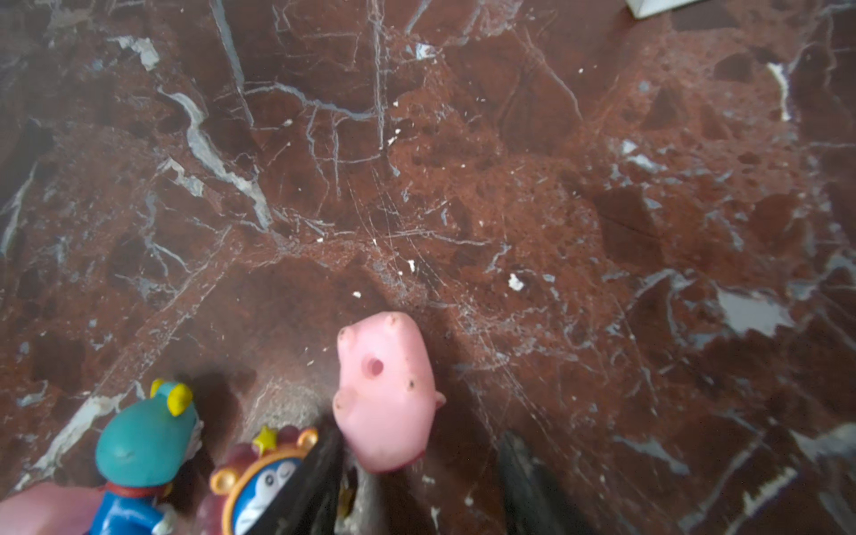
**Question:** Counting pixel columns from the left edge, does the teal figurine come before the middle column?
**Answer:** yes

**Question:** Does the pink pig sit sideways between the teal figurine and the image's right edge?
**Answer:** yes

